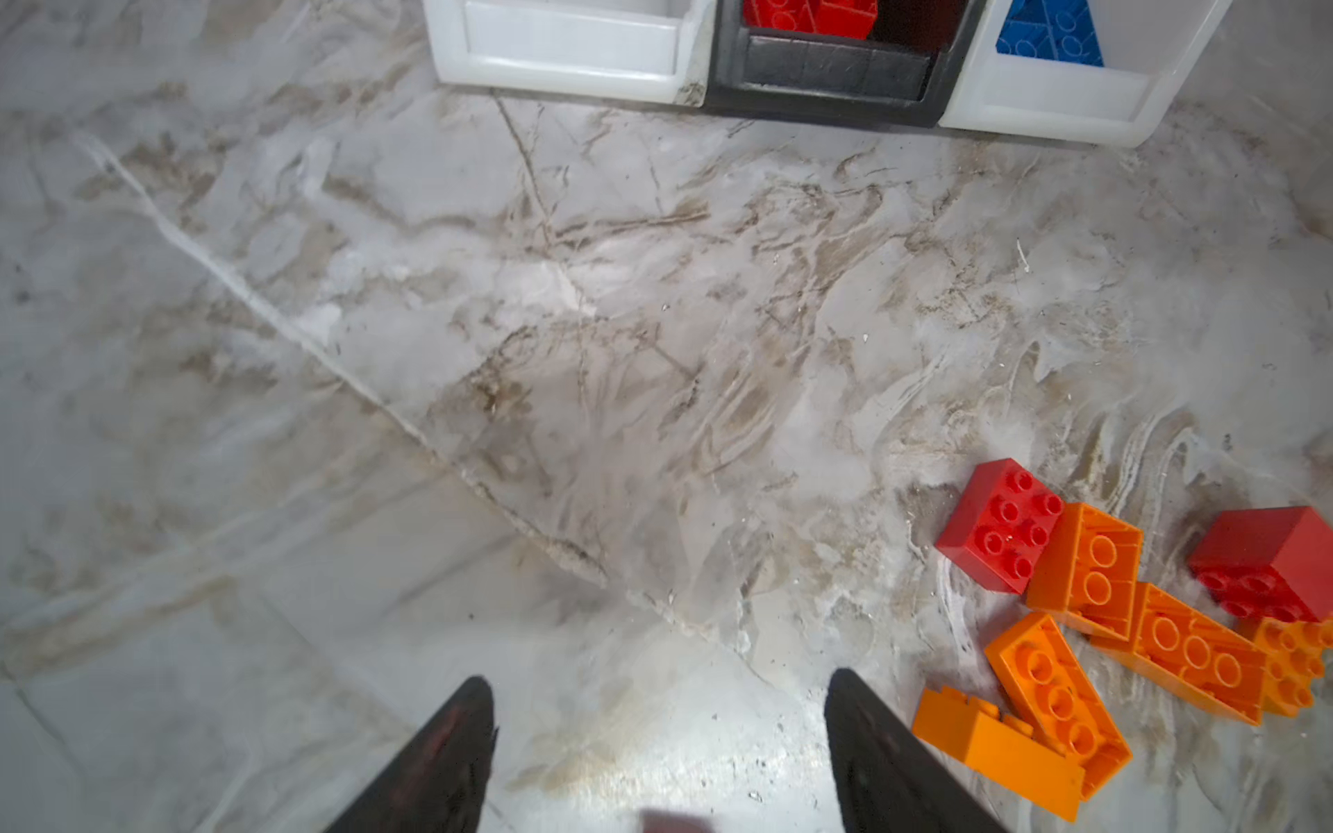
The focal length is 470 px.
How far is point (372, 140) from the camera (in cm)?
22.3
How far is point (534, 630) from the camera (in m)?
0.19
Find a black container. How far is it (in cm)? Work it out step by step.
Pixel: (886, 79)
Edges: (711, 63), (961, 63)
Apparent size = 961 - 711 = 250 px
Actual size ≈ 11.9 cm
Depth = focal length * actual size / apparent size = 470 * 11.9 / 250 = 22.4 cm
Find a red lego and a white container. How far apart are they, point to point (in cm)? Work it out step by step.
Red lego: at (997, 533), depth ≈ 20.3 cm
White container: at (632, 50), depth ≈ 20.6 cm
Difference in the image plane ≈ 25.5 cm
Depth difference = 20.6 - 20.3 = 0.3 cm
Straight-line distance = sqrt(difference in the image plane^2 + depth difference^2) = sqrt(25.5^2 + 0.3^2) = 25.5 cm
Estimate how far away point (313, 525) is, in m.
0.19
